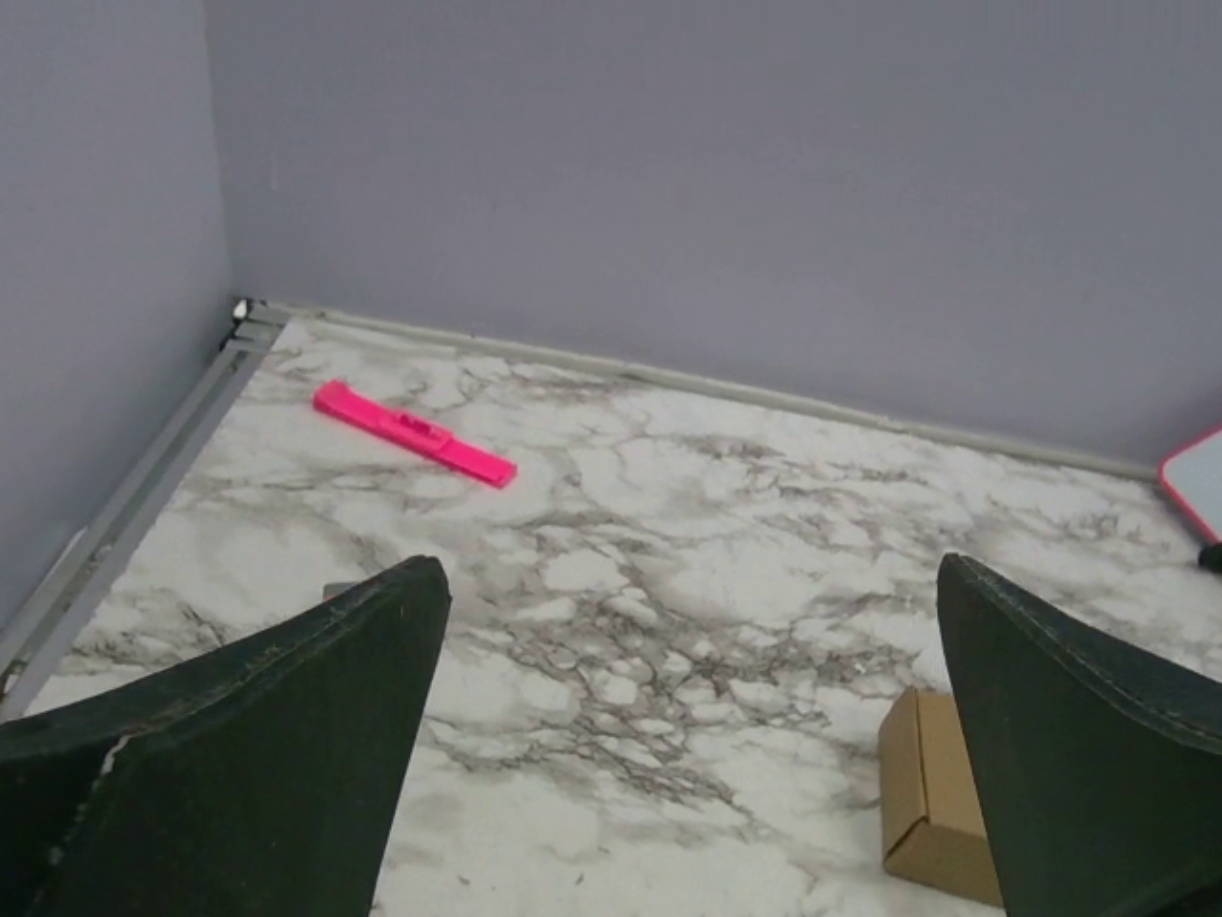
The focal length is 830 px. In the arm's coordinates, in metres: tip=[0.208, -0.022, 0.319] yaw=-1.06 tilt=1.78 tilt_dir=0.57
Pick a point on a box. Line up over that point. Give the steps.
Box: at (938, 854)
Where the gripper would land: below the image
Gap right in the image ≈ 0.206 m
Gap up in the image ≈ 0.115 m
Image right, in the arm's axes = (cos(yaw), sin(yaw)) = (cos(-1.06), sin(-1.06)) = (0.489, -0.872)
Image up, in the arm's axes = (-sin(yaw), cos(yaw)) = (0.872, 0.489)
Move = gap right × image right + gap up × image up = 0.206 × (0.489, -0.872) + 0.115 × (0.872, 0.489) = (0.201, -0.123) m
Target = tip + move = (0.208, -0.022) + (0.201, -0.123) = (0.409, -0.145) m
Length of the move = √(0.201² + (-0.123)²) = 0.236 m
Lined up before moving (within 0.02 m)? 0.236 ≥ 0.02, so no
